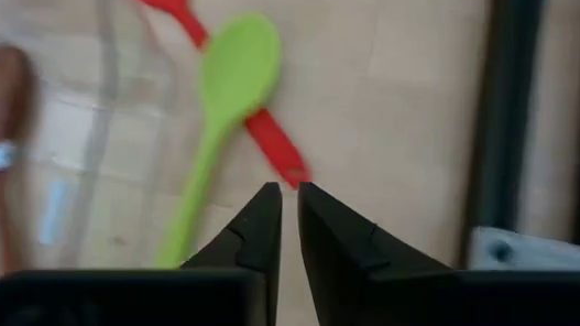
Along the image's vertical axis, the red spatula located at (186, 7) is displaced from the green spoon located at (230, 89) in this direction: up.
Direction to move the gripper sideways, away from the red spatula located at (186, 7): right.
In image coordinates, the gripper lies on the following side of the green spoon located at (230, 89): right.
